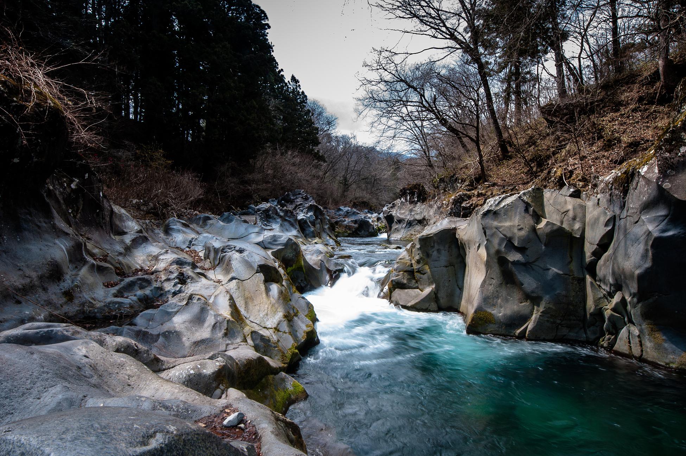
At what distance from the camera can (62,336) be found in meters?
2.91

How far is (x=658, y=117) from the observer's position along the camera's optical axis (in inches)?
246

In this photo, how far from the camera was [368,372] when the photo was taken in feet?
17.3

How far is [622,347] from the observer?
504 centimetres

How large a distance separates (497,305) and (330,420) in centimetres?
378

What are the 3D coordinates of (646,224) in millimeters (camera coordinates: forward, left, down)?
(4545, -4116, -44)

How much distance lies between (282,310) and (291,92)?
106ft

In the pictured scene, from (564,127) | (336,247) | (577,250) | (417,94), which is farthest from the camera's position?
(336,247)

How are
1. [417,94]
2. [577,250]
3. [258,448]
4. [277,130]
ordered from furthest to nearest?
1. [277,130]
2. [417,94]
3. [577,250]
4. [258,448]

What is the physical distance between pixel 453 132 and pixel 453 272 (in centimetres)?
589

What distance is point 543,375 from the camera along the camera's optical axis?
488cm

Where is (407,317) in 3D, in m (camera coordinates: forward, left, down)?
(7.42, -1.43, 1.98)

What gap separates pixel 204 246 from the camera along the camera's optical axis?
7.74 metres

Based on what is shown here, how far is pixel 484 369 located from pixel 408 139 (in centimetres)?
1231

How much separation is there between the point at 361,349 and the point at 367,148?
34.2 m

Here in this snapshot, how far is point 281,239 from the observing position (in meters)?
9.42

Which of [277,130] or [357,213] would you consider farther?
[357,213]

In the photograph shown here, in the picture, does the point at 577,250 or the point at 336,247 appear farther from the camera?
the point at 336,247

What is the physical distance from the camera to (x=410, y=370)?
536 cm

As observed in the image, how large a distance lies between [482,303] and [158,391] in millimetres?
5439

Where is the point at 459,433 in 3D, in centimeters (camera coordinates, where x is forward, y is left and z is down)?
(381, -132, 232)

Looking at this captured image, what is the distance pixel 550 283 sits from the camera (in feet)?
18.8

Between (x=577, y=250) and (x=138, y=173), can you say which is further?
(x=138, y=173)
